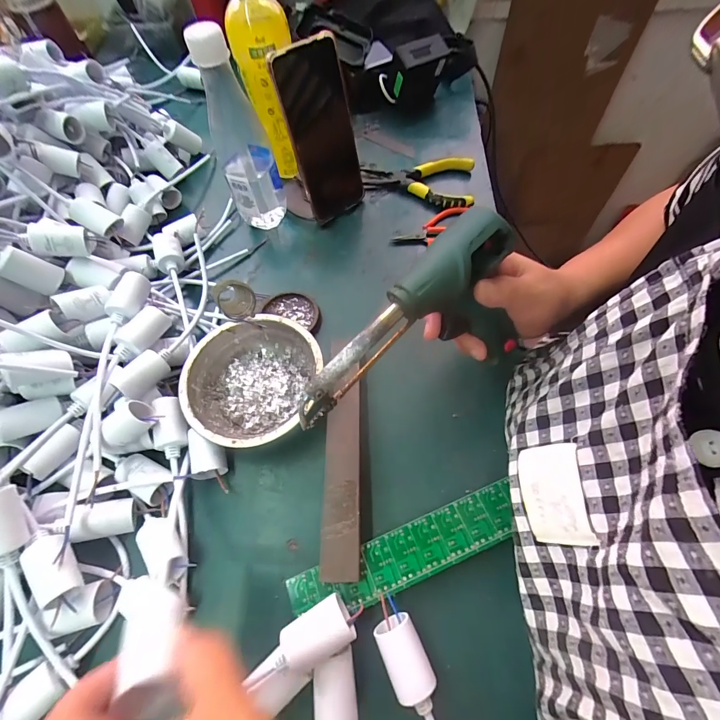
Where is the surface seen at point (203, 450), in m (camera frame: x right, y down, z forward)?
(-0.135, 0.078, 0.313)

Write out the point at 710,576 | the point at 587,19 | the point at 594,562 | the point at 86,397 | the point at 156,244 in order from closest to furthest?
1. the point at 710,576
2. the point at 594,562
3. the point at 86,397
4. the point at 156,244
5. the point at 587,19

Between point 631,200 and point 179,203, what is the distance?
100.4 cm

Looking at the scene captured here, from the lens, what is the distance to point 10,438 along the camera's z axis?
11.81 inches

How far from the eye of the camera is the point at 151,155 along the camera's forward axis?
47.6 centimetres

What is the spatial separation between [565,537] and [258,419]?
25.3cm

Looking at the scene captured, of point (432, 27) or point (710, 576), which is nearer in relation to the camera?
point (710, 576)

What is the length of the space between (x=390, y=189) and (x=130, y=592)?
479 millimetres

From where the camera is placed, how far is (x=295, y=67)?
42.8 centimetres

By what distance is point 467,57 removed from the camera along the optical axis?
45.6 centimetres

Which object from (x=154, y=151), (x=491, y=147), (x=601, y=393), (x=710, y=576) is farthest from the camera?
(x=491, y=147)

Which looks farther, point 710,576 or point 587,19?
point 587,19

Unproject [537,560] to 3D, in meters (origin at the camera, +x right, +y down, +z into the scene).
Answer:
(0.115, 0.130, 0.233)

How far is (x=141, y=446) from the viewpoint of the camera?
0.324 metres

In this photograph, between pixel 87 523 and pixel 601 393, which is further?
pixel 87 523

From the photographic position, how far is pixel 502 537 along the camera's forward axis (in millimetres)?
278

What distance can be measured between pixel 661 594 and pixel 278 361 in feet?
1.047

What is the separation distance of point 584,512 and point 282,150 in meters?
0.478

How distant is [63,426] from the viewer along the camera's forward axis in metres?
0.310

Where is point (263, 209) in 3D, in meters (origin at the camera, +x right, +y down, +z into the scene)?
(-0.120, -0.186, 0.447)

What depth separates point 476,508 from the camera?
0.291 m

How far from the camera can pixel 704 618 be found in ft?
0.458

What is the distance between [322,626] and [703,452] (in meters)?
0.243
